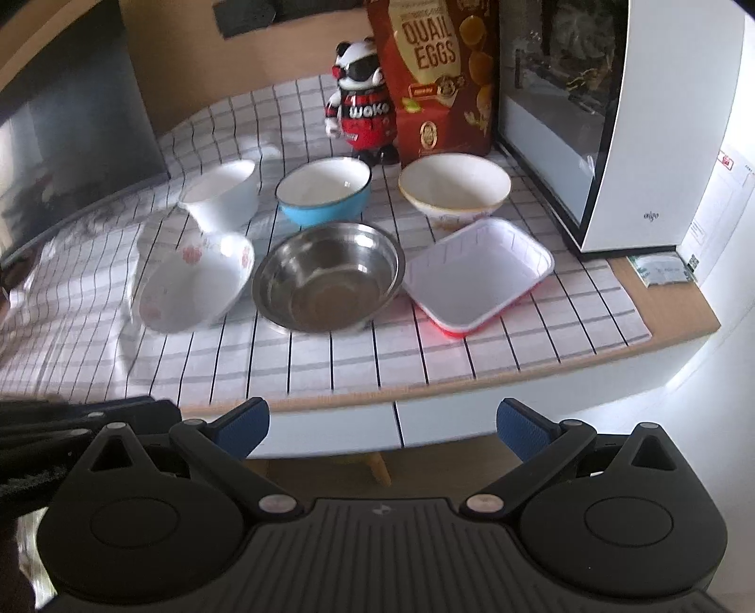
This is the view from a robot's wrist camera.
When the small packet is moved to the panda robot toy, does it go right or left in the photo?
left
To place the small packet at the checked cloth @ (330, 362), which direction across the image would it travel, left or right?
left
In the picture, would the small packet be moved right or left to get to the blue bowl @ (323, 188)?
left
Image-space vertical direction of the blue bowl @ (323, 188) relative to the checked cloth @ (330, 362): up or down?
up
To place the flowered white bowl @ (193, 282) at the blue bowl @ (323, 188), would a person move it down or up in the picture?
up
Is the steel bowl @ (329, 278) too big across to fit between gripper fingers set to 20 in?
no
